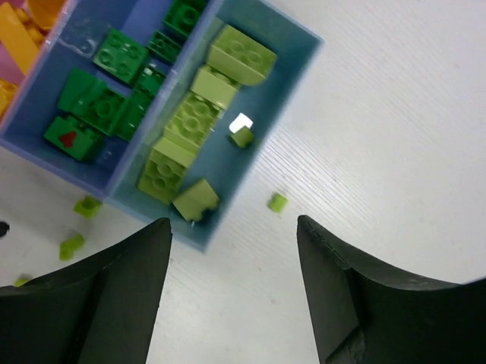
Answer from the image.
As pictured, are the gripper fingers to the left or the right of the periwinkle bin located at (267, 95)?
Answer:
left
From the viewpoint of the camera, is the small lime brick located at (88, 206) to the right or left of the periwinkle bin located at (267, 95)?
Answer:
left
moving the gripper 36 millimetres forward: do the fingertips end up past the small lime brick located at (88, 206)?
Answer:
No.
Which way does the small lime brick located at (88, 206) have to go in the picture to reach the periwinkle bin located at (267, 95)? Up or down?
Answer:
up
Does the gripper overshoot the periwinkle bin located at (267, 95) with its fingertips when it advances 340 millimetres in its pointing direction?
Answer:
Yes.
